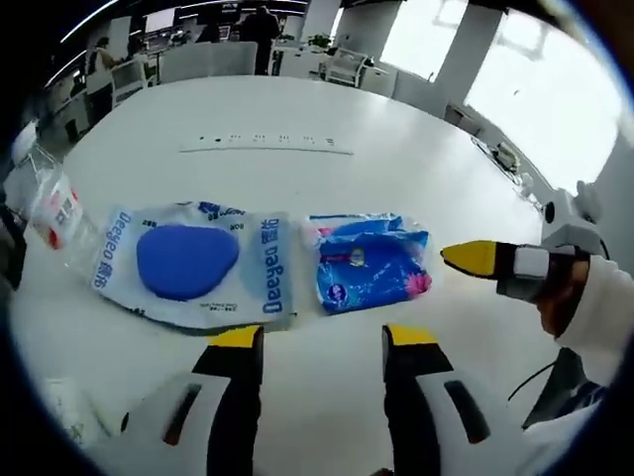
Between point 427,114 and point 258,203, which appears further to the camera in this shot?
point 427,114

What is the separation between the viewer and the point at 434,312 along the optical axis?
0.20m

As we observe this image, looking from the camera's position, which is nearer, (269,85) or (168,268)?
(168,268)

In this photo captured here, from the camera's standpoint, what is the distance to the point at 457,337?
0.18 metres

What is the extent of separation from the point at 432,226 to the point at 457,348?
17.8 cm

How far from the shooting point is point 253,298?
15.1 cm

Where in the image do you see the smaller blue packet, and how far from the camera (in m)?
(369, 263), 0.202 m

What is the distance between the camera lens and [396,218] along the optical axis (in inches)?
9.68

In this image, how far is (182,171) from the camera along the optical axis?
230 mm

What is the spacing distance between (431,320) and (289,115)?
1.461ft

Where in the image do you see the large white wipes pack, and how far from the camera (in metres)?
(188, 263), 0.153 metres

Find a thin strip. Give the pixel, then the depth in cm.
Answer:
(265, 150), 29.5 cm

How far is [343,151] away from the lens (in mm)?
344

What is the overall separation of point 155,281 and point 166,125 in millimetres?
356

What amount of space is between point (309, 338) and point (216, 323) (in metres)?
0.07

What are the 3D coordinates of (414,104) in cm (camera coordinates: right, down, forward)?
(57.7, -82.3, 103.9)

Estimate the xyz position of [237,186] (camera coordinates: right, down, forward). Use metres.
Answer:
(-0.104, -0.059, 0.235)

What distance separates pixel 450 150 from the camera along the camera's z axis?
56.4 centimetres

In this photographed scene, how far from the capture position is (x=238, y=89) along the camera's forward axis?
467 millimetres

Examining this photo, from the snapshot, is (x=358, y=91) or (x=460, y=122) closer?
(x=358, y=91)

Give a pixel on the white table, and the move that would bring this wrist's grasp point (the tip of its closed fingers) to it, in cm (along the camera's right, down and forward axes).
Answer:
[396,170], offset (13.7, -17.0, 22.9)
